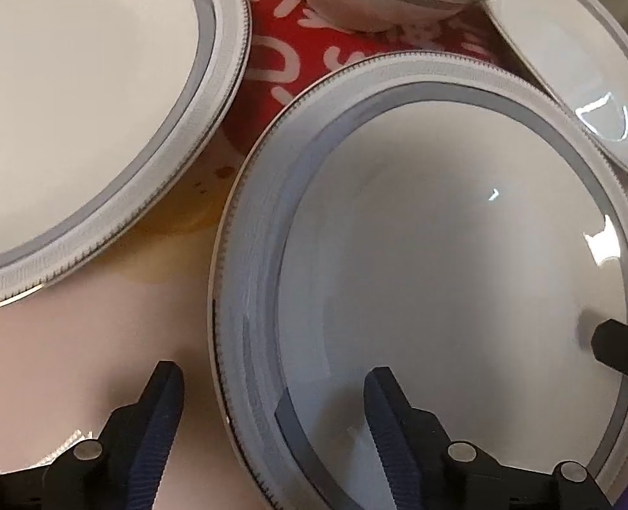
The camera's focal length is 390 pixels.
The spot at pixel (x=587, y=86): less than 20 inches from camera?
Yes
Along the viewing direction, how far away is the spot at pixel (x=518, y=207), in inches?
6
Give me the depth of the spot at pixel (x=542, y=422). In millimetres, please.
145
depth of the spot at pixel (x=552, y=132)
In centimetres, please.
16
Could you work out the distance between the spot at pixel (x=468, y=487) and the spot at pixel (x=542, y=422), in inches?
4
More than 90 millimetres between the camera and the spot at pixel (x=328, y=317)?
Yes
